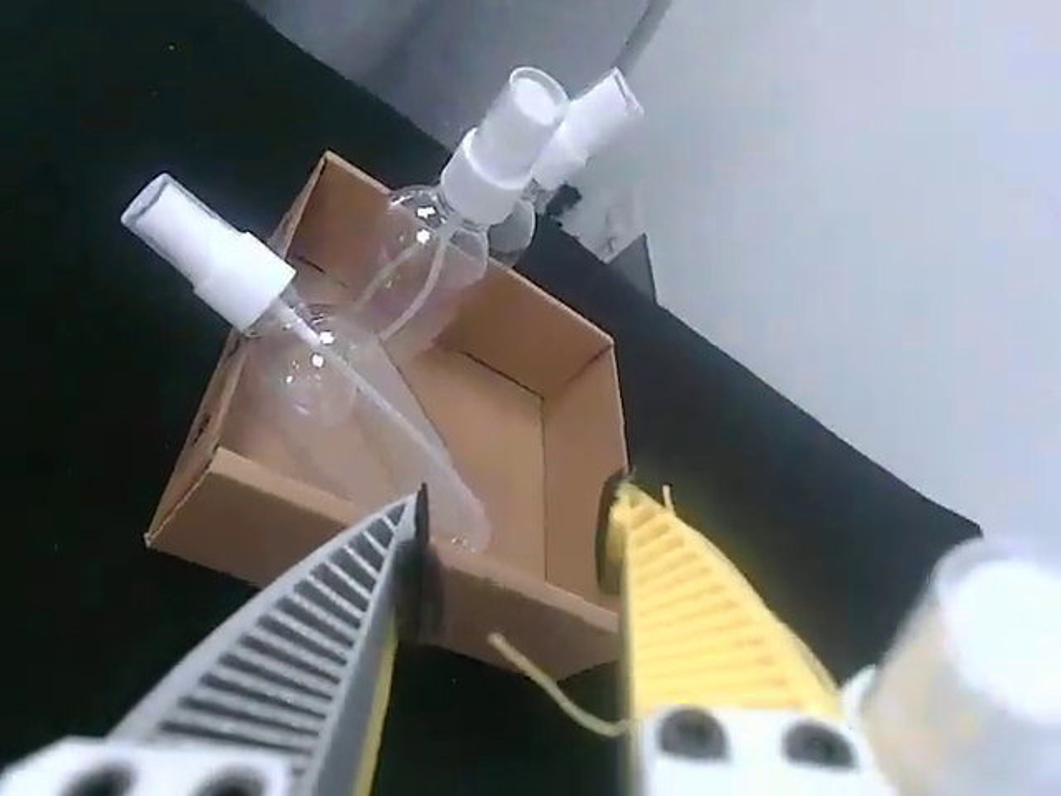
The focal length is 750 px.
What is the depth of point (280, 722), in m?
0.082
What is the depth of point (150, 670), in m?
0.203
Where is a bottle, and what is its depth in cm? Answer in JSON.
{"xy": [329, 385], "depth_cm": 22.6}
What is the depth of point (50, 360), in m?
0.232
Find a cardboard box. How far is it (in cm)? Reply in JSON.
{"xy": [518, 388], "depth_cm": 37.3}
